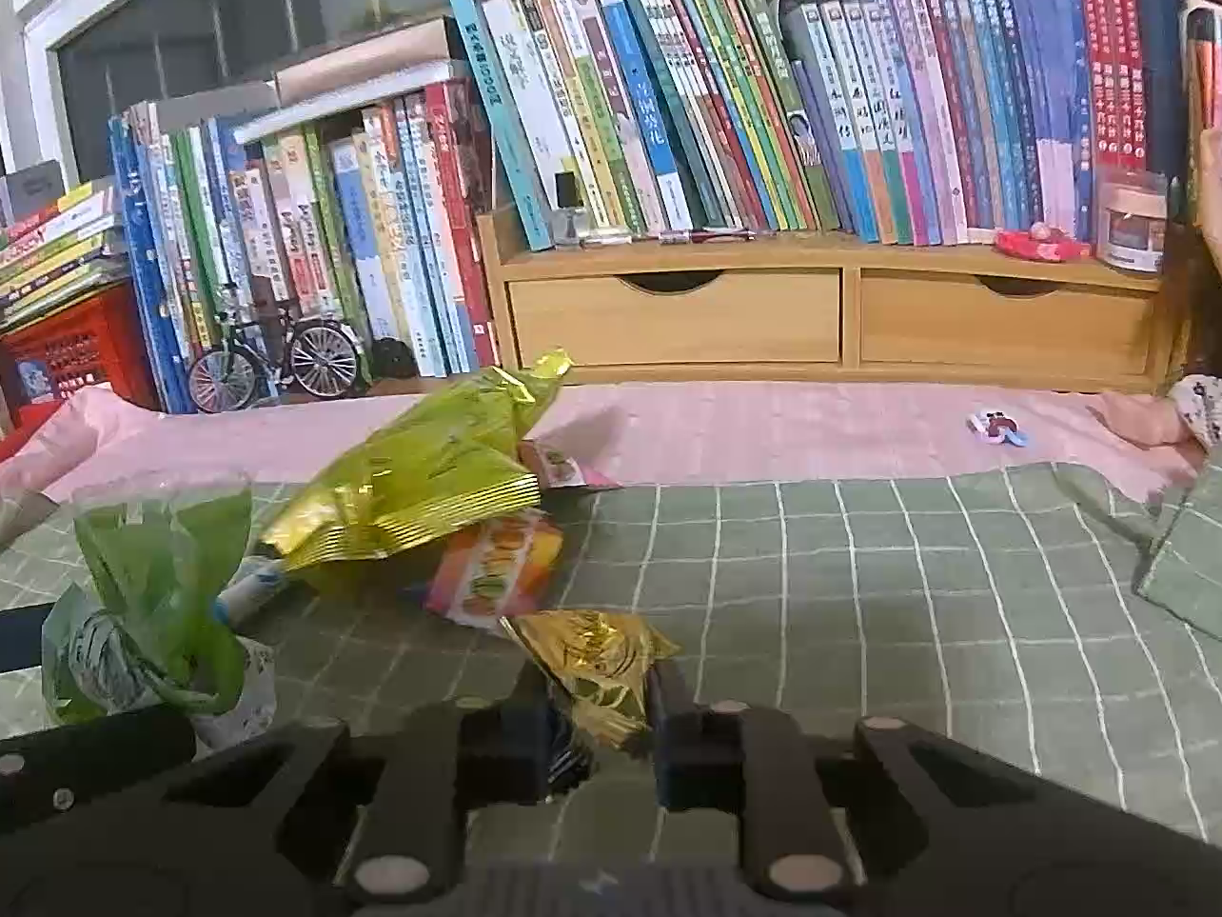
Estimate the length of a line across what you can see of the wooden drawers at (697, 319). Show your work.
Real size ≈ 23.5 cm
Edges: (514, 326), (840, 315)
Apparent size = √((840 - 514)² + (326 - 315)²) = 326 px
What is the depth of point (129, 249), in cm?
51.5
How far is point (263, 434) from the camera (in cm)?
51.0
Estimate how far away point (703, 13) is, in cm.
42.2
